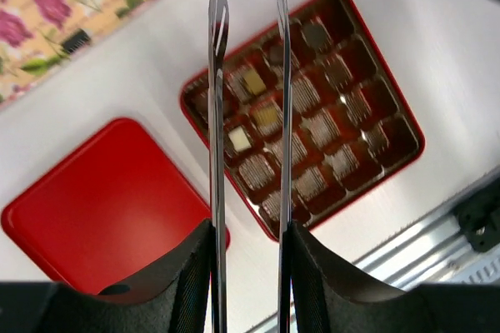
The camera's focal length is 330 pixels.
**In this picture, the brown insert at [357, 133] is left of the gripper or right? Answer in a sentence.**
To line up with the brown insert at [357, 133], the gripper must shift right.

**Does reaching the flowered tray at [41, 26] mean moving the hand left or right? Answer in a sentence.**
The flowered tray at [41, 26] lies to the gripper's left.

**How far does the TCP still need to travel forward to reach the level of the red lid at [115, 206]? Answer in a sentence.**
The forward offset of the red lid at [115, 206] from the gripper's fingertips along the gripper's axis is 13 cm.

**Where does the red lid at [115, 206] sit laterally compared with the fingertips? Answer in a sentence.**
Lining my fingers up with the red lid at [115, 206] takes a sideways move of 15 cm left.

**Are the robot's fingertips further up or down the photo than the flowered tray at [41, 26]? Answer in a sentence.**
In the photo, the robot's fingertips appear further down.

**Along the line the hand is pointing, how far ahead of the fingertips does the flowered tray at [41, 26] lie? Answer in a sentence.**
Projected onto the approach axis, the distance from the fingertips to the flowered tray at [41, 26] comes to 25 cm.

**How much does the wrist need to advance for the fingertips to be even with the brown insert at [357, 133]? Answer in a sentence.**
The fingertips would come level with the brown insert at [357, 133] after a forward move of 17 cm.

